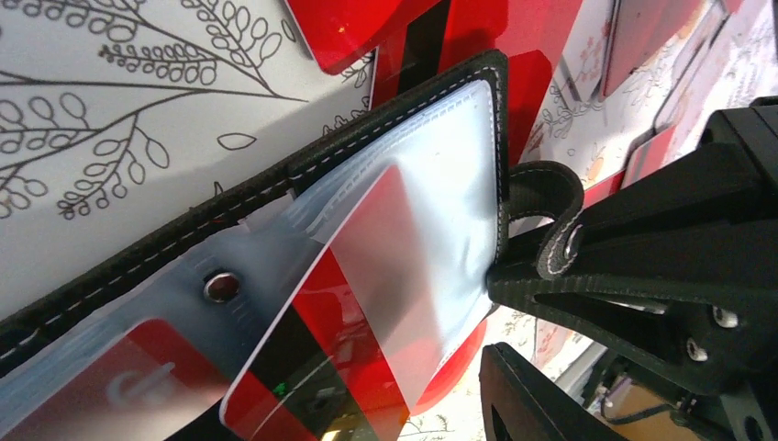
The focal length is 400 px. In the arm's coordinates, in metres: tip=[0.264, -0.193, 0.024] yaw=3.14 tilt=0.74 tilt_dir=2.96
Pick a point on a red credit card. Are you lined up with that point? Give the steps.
Red credit card: pixel (147, 388)
Spot straight below the gripper: (386, 352)
Error right in the picture ≈ -0.046 m
Error up in the picture ≈ 0.026 m (as if seen from straight overhead; perspective puts the point's pixel below the landing spot)
Picture right, in the arm's axes = (cos(yaw), sin(yaw)) = (cos(3.14), sin(3.14)) = (-1.000, 0.002)
Picture up, in the arm's axes = (-sin(yaw), cos(yaw)) = (-0.002, -1.000)
Move = error right · picture right + error up · picture up = -0.046 · (-1.000, 0.002) + 0.026 · (-0.002, -1.000) = (0.046, -0.026) m
Target = tip + move = (0.264, -0.193) + (0.046, -0.026) = (0.310, -0.219) m
Distance to move = √(0.046² + (-0.026)²) = 0.053 m
Lined up (within 0.02 m)? 0.053 ≥ 0.02, so no
